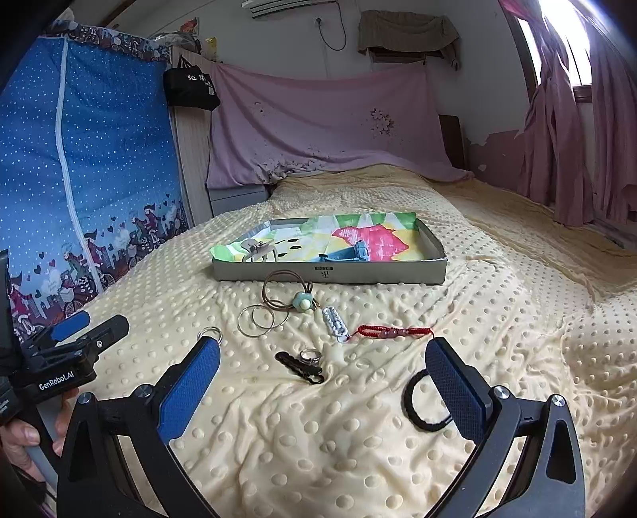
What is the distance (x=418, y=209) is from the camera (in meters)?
0.65

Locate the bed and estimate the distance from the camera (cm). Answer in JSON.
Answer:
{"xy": [518, 279], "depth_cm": 29.1}

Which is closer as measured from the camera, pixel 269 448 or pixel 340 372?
pixel 269 448

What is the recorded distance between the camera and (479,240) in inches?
16.64

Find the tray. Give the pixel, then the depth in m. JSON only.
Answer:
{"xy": [432, 275], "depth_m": 0.295}

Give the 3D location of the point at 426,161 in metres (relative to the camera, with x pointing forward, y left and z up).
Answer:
(1.527, -0.764, 0.774)

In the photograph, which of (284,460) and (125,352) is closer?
(284,460)

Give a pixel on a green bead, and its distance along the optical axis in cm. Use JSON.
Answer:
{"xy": [301, 301], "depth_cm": 28.0}

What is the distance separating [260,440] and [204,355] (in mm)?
98

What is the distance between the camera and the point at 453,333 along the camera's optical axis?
0.21 m

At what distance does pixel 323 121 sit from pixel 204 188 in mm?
983

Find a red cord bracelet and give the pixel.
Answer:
(392, 332)

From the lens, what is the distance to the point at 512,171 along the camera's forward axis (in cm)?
98.3

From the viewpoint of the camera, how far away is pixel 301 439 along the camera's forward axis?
0.456 ft

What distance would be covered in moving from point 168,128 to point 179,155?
220mm

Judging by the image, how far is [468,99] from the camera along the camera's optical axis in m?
1.26

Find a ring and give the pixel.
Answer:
(314, 360)

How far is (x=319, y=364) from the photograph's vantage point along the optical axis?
8.27 inches

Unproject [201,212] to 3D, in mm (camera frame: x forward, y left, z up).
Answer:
(1475, 796, 378)

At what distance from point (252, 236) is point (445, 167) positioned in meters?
1.50

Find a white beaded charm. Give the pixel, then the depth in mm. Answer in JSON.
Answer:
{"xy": [335, 323], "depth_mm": 256}

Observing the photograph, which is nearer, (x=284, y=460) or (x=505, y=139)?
(x=284, y=460)

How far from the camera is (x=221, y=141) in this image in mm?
1478
